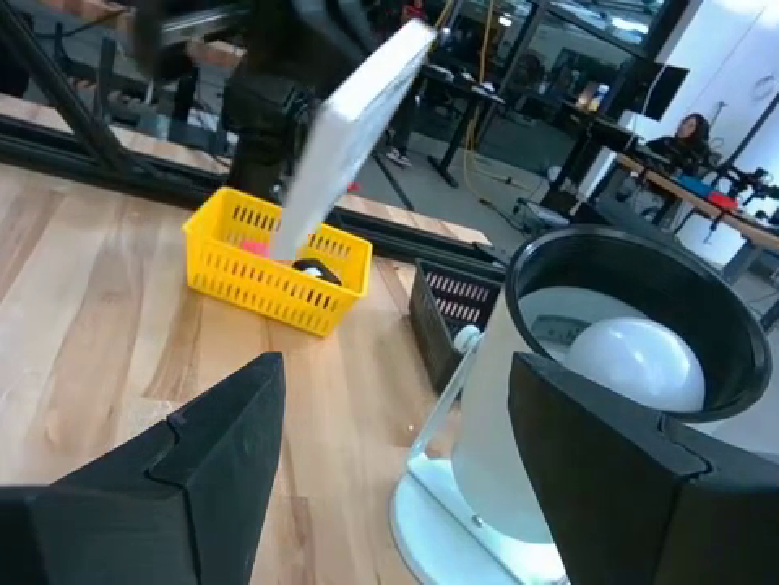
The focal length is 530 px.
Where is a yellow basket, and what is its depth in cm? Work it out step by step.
Position in the image: (239, 277)
Opposite edges: (182, 227), (363, 295)
Size in the image = √((363 − 182)² + (295 − 227)²) = 193 px
Physical size ≈ 14.8 cm
Distance = focal length × physical size ÷ size in the image = 530 × 14.8 ÷ 193 = 40.6 cm
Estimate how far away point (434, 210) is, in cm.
342.8
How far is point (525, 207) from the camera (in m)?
4.203
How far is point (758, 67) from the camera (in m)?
3.819
